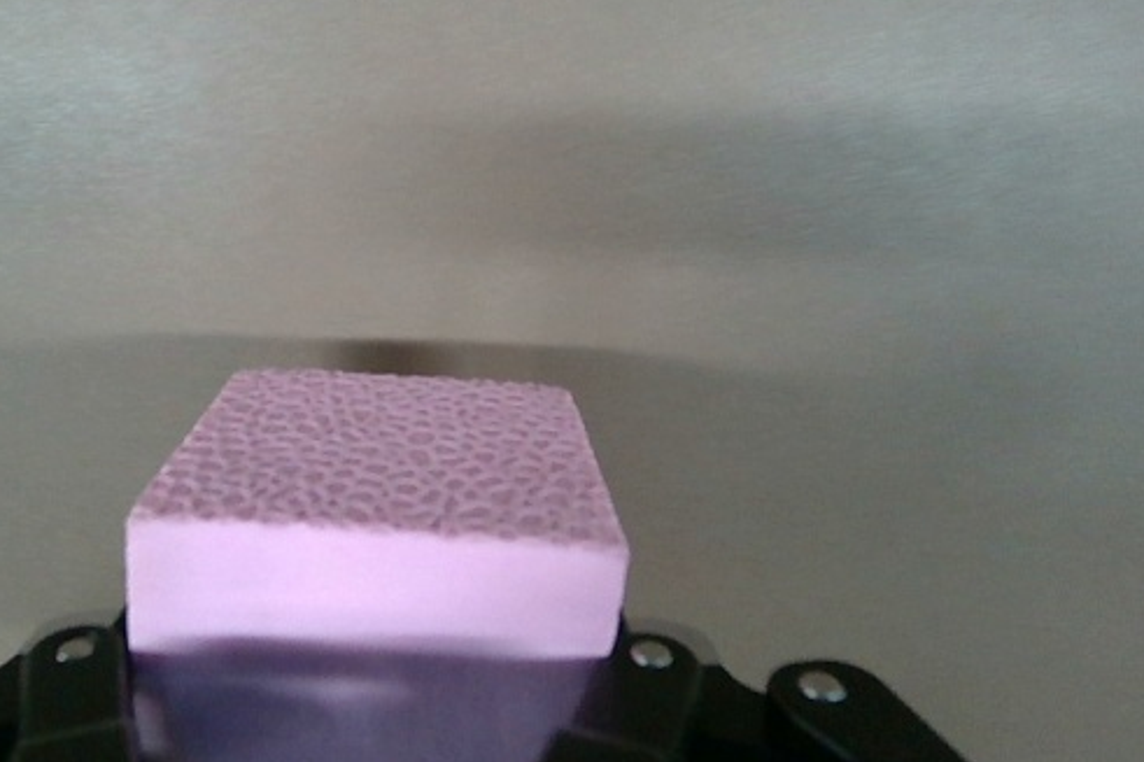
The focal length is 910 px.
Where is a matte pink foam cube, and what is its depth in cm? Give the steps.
Pixel: (422, 513)
Endpoints: (134, 510), (616, 516)
Apparent size = sqrt((616 - 134)**2 + (516 - 510)**2) = 482 px
True size ~ 6.0 cm
Distance = focal length * true size / apparent size = 910 * 6.0 / 482 = 11.3 cm
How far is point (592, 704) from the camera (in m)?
0.10
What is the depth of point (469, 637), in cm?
10.9
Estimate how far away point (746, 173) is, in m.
0.20
